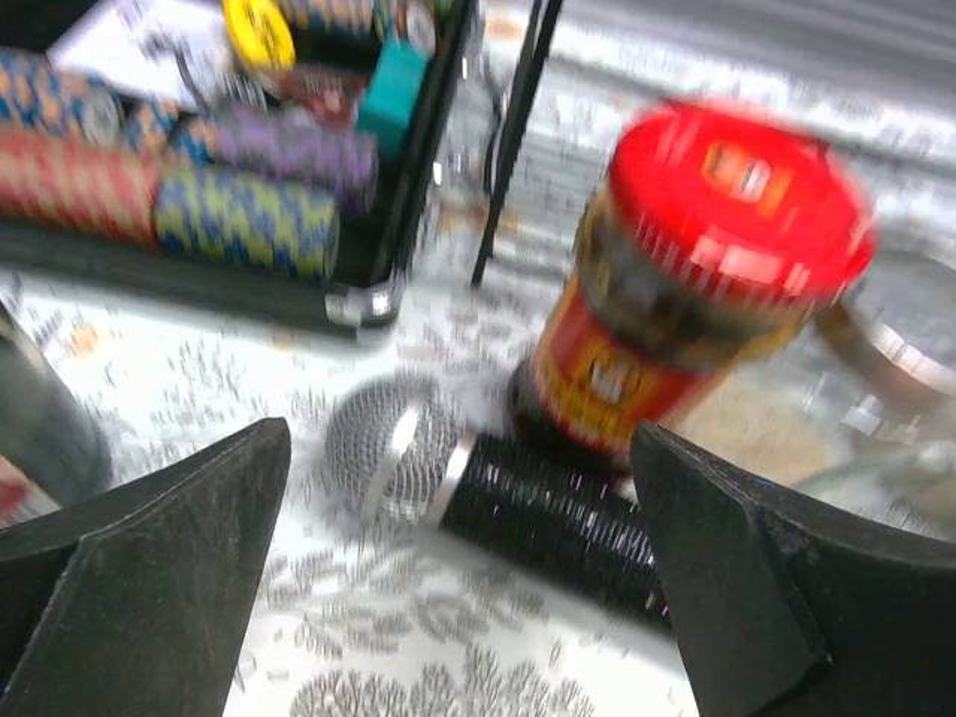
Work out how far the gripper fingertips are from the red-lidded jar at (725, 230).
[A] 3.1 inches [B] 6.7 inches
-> A
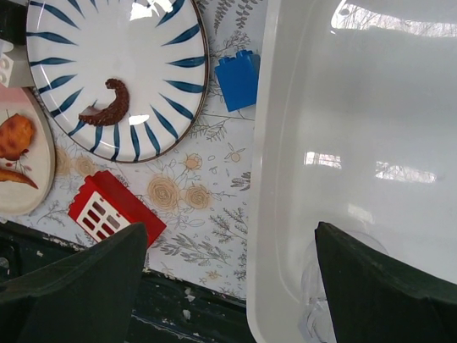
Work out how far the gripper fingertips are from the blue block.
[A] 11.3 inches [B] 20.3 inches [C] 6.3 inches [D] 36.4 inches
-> C
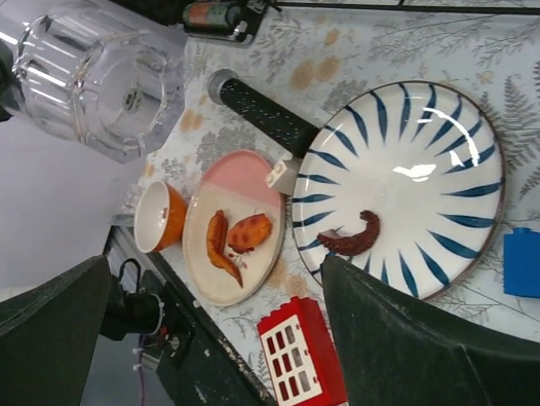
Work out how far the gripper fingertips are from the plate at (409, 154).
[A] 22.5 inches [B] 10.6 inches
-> B
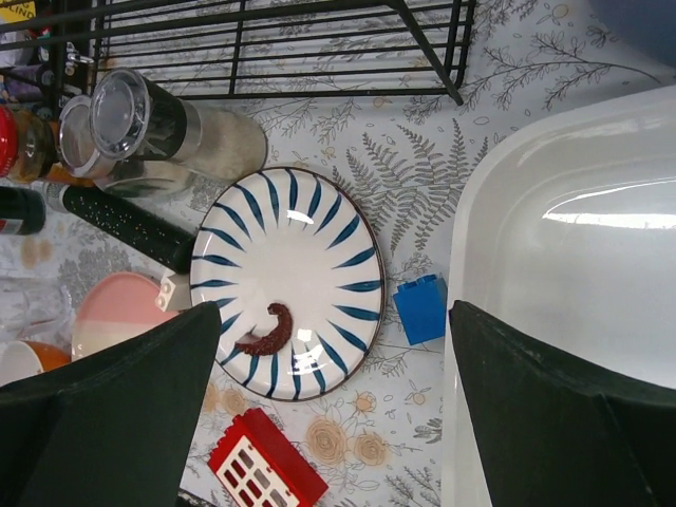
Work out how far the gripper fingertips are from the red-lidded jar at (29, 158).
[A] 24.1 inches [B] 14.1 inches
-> B
